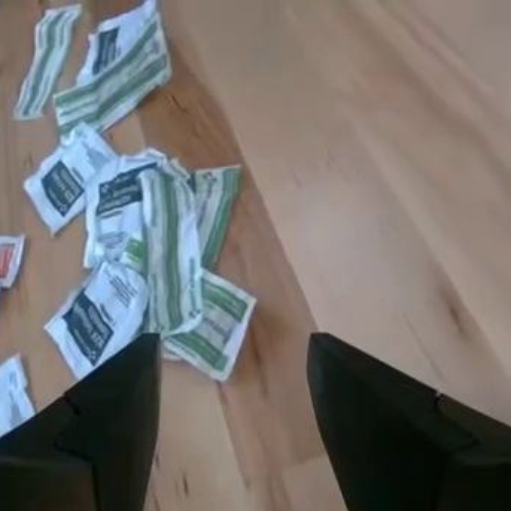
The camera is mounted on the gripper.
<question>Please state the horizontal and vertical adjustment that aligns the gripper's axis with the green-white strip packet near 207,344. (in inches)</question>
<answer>left by 0.2 inches, down by 1.3 inches</answer>
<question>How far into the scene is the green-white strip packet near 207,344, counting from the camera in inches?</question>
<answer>7.0 inches</answer>
